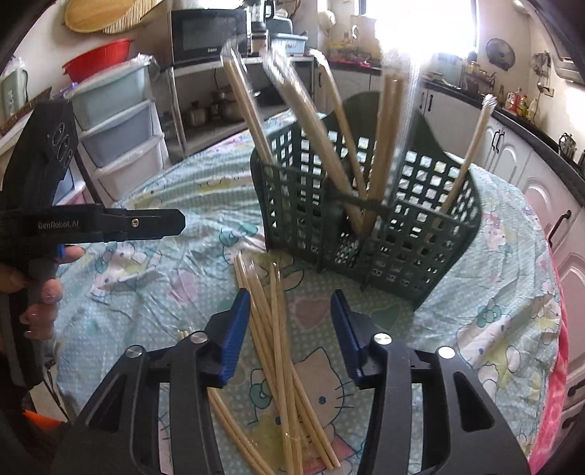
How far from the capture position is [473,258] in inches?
8.71

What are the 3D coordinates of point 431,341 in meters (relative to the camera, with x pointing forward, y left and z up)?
(0.162, -0.129, -0.093)

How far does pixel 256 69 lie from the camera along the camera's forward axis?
52.30 inches

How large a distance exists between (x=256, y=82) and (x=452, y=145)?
1518mm

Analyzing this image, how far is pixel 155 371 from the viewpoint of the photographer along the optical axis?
0.06 meters

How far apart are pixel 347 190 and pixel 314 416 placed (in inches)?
6.57

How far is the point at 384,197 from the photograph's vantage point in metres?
0.14

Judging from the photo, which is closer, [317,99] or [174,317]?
[174,317]

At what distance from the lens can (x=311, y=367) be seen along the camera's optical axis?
0.515ft

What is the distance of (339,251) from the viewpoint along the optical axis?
200 millimetres

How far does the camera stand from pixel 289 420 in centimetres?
12.1

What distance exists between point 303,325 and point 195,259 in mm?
136

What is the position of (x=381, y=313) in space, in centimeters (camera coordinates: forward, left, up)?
(18.8, -8.4, -6.7)

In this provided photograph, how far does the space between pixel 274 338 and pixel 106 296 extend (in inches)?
8.25

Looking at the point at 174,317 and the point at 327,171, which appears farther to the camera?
the point at 174,317

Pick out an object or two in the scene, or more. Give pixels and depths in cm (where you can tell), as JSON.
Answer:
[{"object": "metal shelf", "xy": [204, 65], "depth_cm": 65.4}, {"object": "bright window", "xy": [420, 22]}, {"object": "dark countertop", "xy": [526, 125]}, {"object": "red basin", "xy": [97, 58]}, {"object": "microwave", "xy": [208, 34]}]

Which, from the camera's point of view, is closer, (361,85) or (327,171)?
(327,171)

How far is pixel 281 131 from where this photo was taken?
190mm
